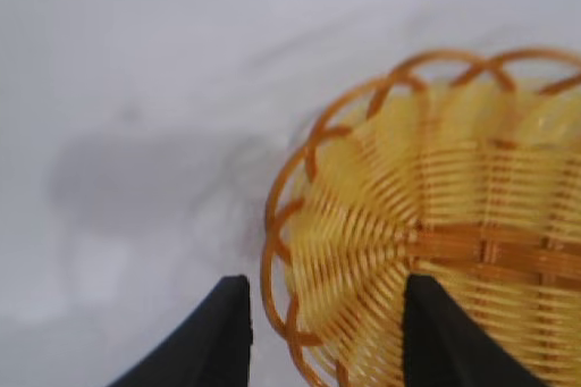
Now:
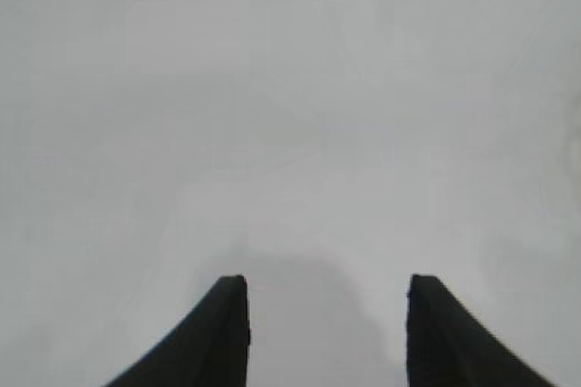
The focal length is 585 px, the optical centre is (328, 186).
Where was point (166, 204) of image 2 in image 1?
out of view
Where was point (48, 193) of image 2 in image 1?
out of view
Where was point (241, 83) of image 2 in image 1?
out of view
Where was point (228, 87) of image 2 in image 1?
out of view
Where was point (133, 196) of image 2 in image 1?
out of view
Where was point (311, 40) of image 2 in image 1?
[34, 218]
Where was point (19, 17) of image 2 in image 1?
out of view
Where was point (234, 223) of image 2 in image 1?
out of view
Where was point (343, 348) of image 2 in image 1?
out of view
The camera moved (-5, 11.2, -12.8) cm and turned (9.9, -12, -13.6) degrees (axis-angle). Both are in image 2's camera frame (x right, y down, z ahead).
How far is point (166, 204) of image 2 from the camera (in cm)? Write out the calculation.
Match in image 1: out of view, so can't triangulate
Estimated depth ~ 32.9 cm
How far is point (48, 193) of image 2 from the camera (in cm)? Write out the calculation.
Match in image 1: out of view, so can't triangulate
Estimated depth ~ 33.6 cm
